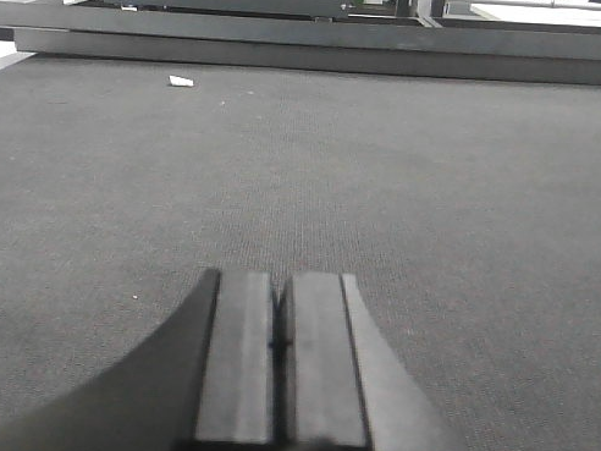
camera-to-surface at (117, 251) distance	411 mm
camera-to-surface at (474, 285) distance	410 mm
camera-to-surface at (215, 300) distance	104 mm
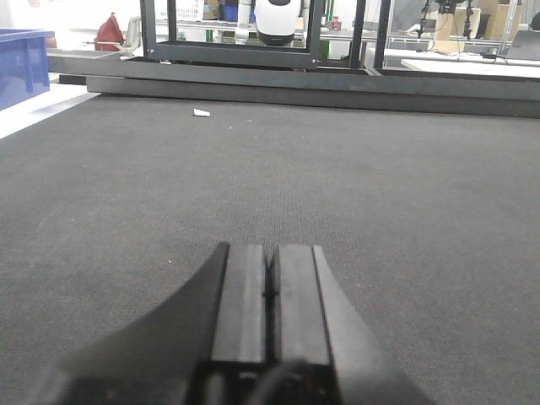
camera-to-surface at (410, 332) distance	300 mm
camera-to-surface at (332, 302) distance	91 mm
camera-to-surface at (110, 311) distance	303 mm
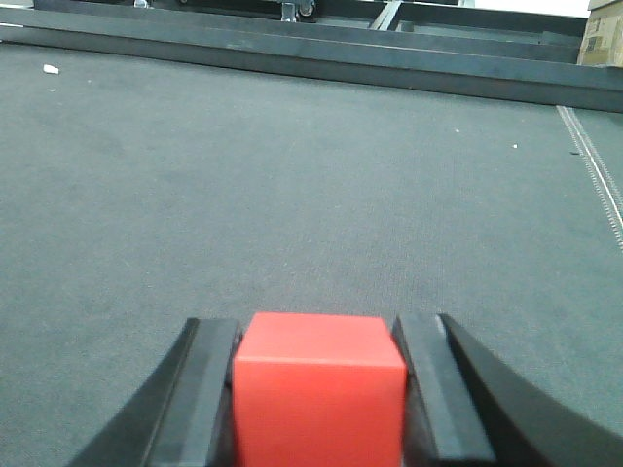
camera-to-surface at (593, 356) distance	420 mm
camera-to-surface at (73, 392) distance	372 mm
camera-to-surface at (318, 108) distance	862 mm
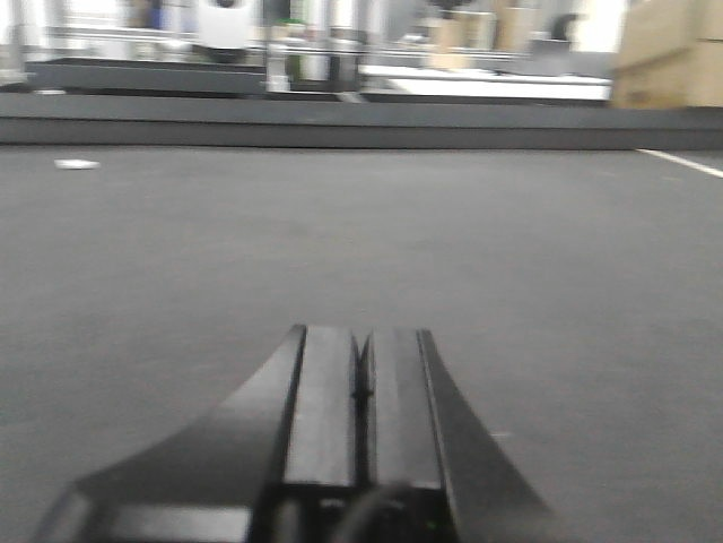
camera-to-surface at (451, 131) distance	990 mm
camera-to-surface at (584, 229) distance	650 mm
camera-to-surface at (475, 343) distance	405 mm
